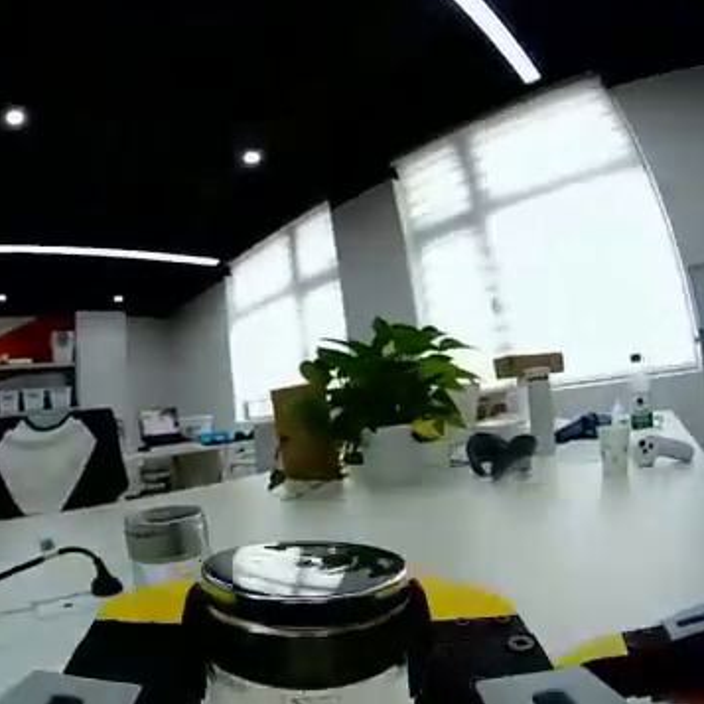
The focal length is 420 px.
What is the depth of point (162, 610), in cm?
8.3
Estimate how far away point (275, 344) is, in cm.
390.9
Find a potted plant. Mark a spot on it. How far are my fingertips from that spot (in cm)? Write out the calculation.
Where the fingertips would meet: at (301, 559), depth: about 12.4 cm
Potted plant: at (385, 403), depth: about 88.4 cm
Ahead = object depth - fingertip depth = 88.4 - 12.4 = 76.0 cm
Right of the fingertips: about 16.7 cm
Down from the fingertips: about -4.2 cm
Total distance = sqrt(ahead^2 + right^2 + down^2) = sqrt(76.0^2 + 16.7^2 + (-4.2)^2) = 77.9 cm
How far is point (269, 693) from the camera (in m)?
0.075
